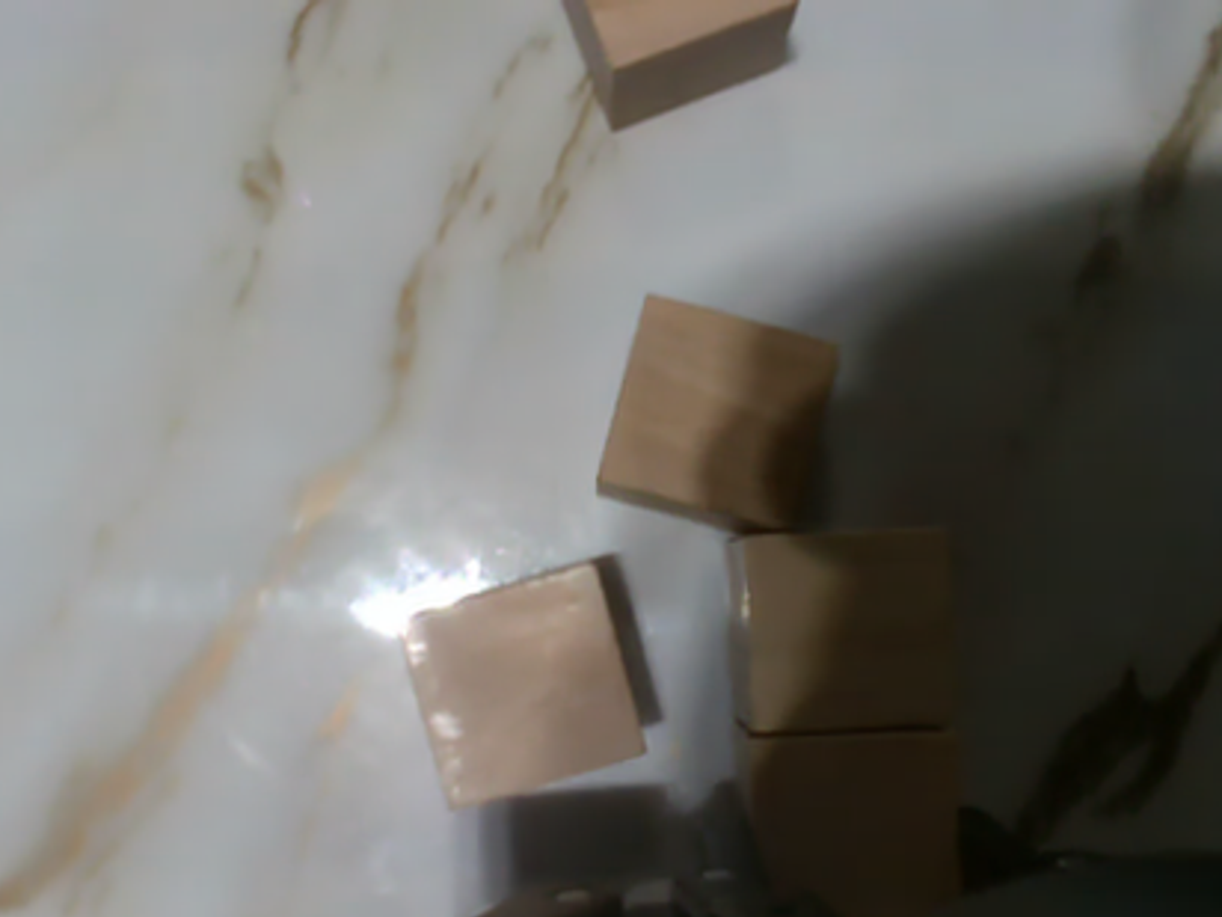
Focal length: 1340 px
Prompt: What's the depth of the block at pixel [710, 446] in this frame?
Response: roughly 196 mm

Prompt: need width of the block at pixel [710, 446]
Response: roughly 30 mm

